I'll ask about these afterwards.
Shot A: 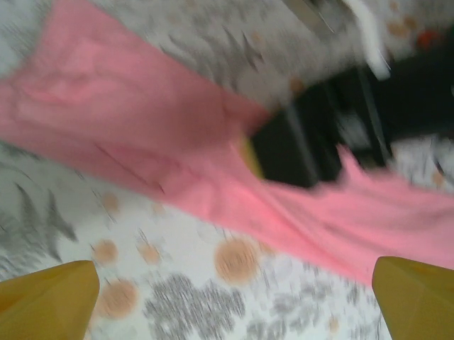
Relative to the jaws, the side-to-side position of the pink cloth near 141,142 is 9.0 cm left.
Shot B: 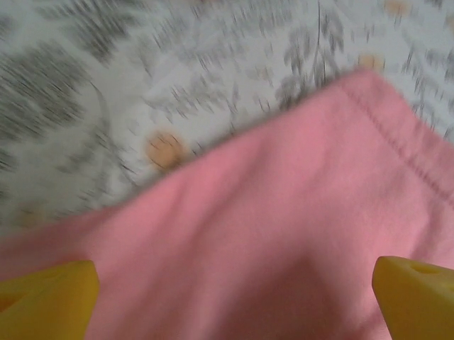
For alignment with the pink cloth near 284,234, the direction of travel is right.
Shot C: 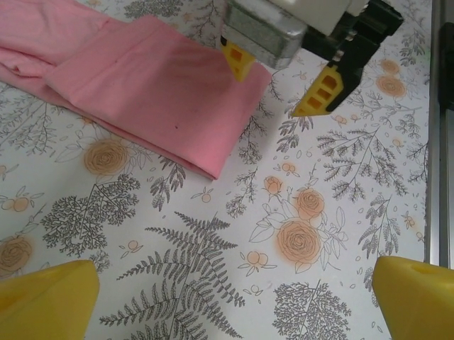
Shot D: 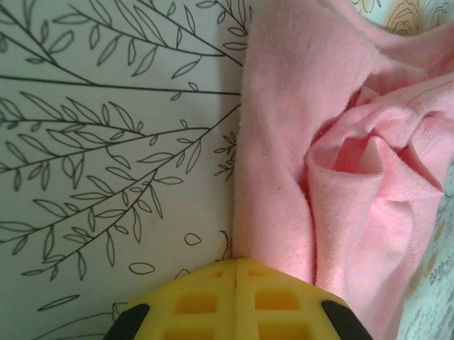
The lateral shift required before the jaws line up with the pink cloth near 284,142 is 1.3 cm right.
